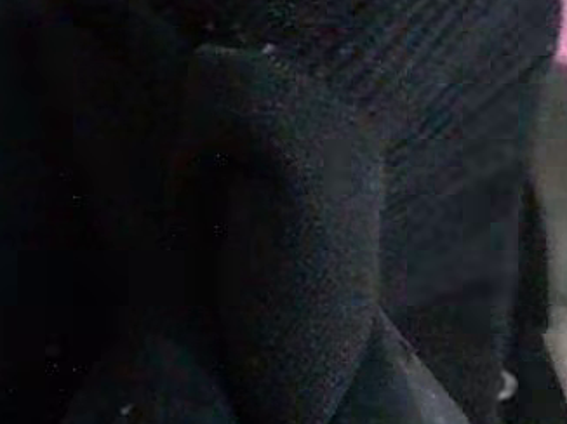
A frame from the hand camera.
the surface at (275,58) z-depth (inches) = 3
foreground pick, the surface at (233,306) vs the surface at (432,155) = surface at (233,306)
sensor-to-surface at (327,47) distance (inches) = 3
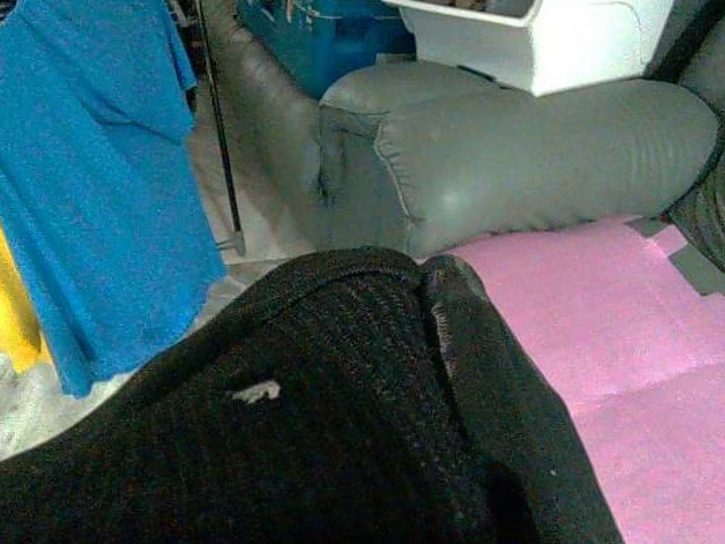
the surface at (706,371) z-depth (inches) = 25
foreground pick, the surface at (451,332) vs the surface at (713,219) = surface at (451,332)
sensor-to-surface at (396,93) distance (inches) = 34
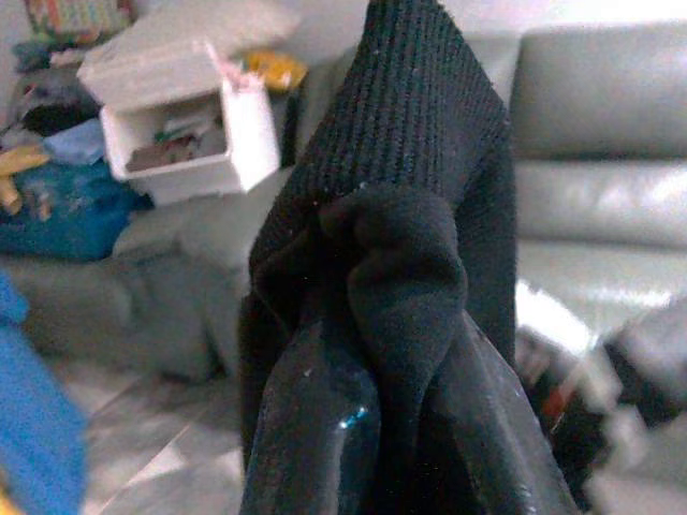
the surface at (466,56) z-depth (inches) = 4
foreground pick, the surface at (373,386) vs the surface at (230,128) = surface at (373,386)
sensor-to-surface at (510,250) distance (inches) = 5
